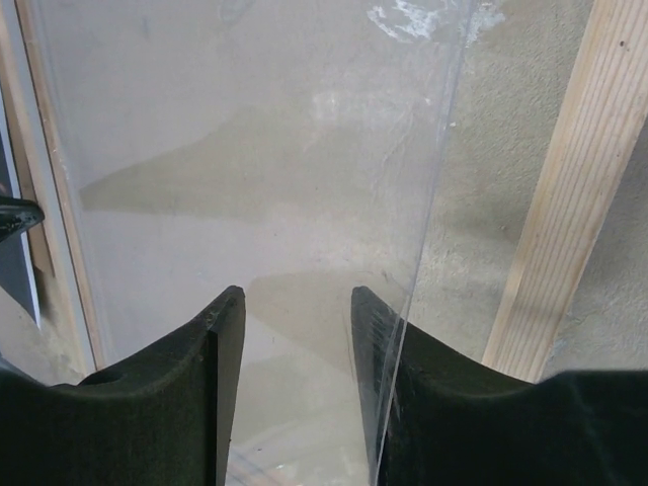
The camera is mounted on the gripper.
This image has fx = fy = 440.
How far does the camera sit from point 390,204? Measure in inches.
Roughly 7.1 in
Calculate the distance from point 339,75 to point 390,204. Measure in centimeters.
Roughly 5.4 cm
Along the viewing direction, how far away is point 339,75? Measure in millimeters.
Roughly 172 mm
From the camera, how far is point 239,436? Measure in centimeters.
Roughly 31.1 cm
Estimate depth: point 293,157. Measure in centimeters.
Roughly 19.8 cm
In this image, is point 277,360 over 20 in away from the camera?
Nope
